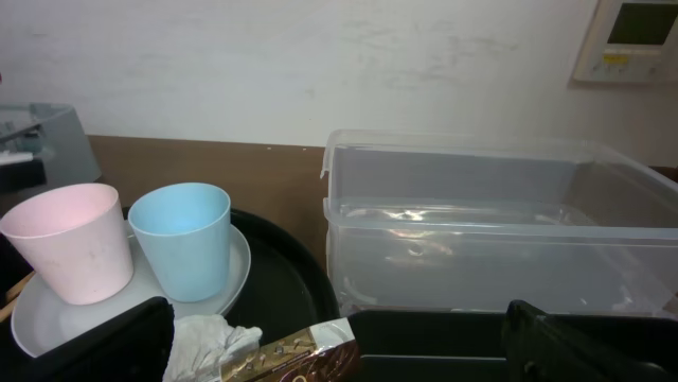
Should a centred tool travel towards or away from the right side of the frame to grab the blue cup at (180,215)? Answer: away from
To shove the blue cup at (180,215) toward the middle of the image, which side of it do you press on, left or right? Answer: left
